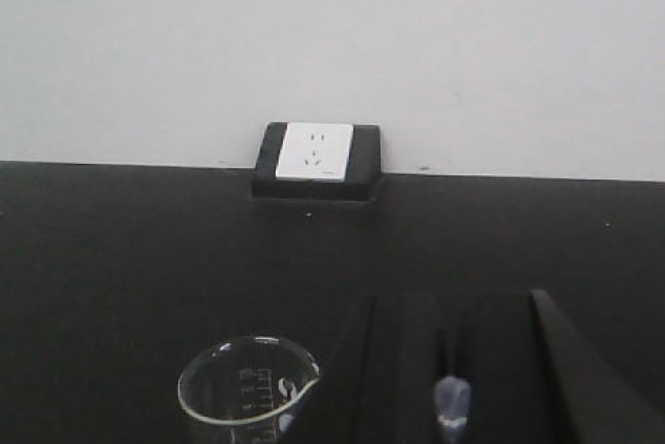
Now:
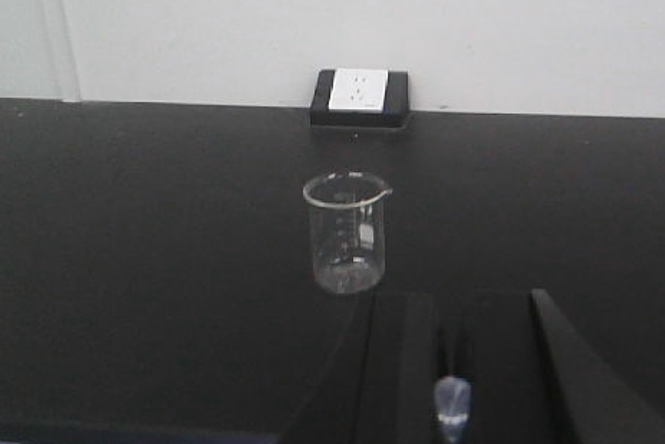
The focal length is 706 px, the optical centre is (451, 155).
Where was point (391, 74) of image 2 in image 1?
[357, 129]
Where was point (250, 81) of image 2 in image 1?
[180, 136]
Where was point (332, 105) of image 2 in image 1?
[280, 172]
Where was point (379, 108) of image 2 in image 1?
[341, 176]
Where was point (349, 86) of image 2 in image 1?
[304, 147]
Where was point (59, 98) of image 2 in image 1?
out of view
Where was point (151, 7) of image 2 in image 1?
[51, 45]
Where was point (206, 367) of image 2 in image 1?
out of view
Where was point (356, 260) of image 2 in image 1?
out of view
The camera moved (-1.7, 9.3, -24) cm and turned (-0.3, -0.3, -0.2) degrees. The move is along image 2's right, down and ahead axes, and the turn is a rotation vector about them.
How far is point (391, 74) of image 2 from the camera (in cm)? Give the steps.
In image 1: (357, 129)
Lens distortion: small
Corrected for the turn = (357, 129) rotated by (0.3, 0.3, 0.2) degrees = (361, 125)
Shift in y = 125 - 74 = 51 px
Pixels from centre = 125 - 155 = -30 px
Depth = (focal length × move down - pixels from centre × move ahead) / shift = (706 × 9.3 - (-30) × (-24)) / 51 = (6565.8 - 720) / 51 = 5845.8 / 51 = 114.6 cm
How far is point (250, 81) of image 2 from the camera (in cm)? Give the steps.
In image 1: (180, 136)
Lens distortion: small
Corrected for the turn = (180, 136) rotated by (0.3, 0.3, 0.2) degrees = (184, 131)
Shift in x = 184 - 250 = -66 px
Pixels from centre = 184 - 451 = -267 px
Depth = (focal length × move right - pixels from centre × move ahead) / shift = (706 × (-1.7) - (-267) × (-24)) / (-66) = (-1200.2 - 6408) / (-66) = -7608.2 / (-66) = 115.3 cm
